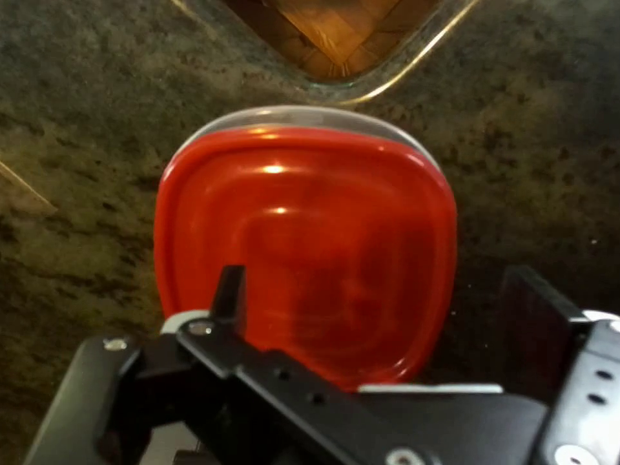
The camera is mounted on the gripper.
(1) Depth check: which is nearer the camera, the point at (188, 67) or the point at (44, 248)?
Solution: point at (188, 67)
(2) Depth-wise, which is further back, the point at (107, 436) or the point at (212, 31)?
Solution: point at (212, 31)
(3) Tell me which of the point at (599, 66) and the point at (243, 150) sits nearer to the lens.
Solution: point at (243, 150)
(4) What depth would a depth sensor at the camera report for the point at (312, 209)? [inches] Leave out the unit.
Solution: 9
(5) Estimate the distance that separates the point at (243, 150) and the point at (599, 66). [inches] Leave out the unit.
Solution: 9
